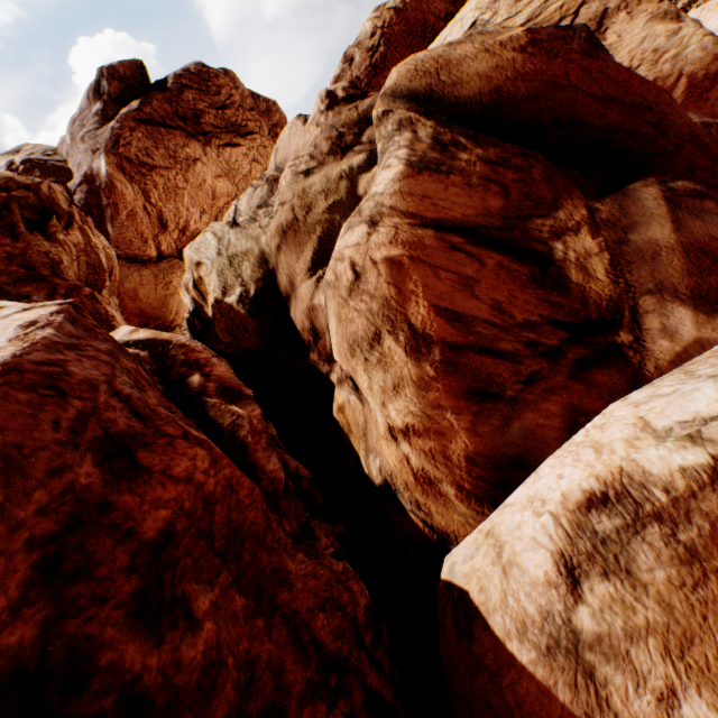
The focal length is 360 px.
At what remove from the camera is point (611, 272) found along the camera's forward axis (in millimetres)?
5902

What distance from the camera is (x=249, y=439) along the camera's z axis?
4.93 m

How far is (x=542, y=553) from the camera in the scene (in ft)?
9.53

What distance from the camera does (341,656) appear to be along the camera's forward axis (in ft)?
12.2

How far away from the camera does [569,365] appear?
5.35 m

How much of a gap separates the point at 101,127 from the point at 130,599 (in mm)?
33435

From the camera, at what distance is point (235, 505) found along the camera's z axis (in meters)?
3.43

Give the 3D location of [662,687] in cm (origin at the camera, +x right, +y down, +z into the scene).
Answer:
(204, 221, 242)

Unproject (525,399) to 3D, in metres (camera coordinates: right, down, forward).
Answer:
(2.36, 0.58, 5.08)

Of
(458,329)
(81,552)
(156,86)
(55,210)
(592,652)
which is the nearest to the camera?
(81,552)

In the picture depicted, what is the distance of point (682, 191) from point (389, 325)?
5.73 meters

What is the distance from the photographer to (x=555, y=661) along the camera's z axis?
2.66m

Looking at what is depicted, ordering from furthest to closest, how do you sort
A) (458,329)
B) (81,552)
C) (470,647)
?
(458,329)
(470,647)
(81,552)

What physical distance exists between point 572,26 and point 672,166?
330cm

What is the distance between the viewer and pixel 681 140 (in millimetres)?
6840

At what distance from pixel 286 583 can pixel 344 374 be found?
380cm

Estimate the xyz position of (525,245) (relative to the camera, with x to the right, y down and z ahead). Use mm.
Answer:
(2935, -2006, 6324)

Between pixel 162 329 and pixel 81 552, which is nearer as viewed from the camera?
pixel 81 552

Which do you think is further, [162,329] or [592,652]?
[162,329]

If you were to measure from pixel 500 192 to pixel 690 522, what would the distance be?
5.99 m

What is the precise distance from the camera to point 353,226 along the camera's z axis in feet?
19.5

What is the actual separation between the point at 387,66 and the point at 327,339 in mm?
54501

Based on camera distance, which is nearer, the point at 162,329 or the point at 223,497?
the point at 223,497
